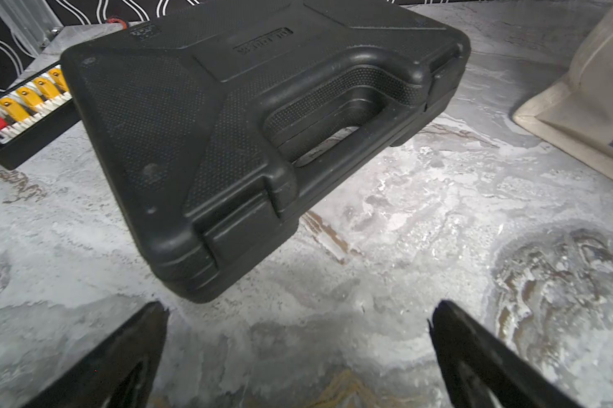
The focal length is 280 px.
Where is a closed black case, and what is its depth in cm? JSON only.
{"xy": [254, 120], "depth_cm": 14.2}
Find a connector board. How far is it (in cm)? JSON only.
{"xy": [27, 99], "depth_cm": 22.5}
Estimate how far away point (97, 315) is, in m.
0.147
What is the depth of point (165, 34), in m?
0.196
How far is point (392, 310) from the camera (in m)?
0.144
